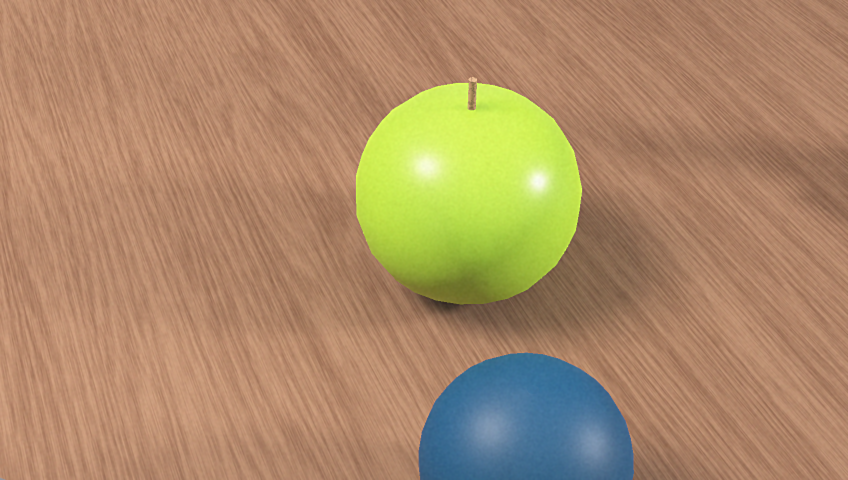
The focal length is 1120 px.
1. The spot at pixel 445,261 or the spot at pixel 674,263: which one is nearer the camera?
The spot at pixel 445,261.
2. Along the viewing direction, how far away is the spot at pixel 512,262?
331 mm.
3. Need to know if the spot at pixel 447,279 is further from the camera than the spot at pixel 565,364.
Yes.
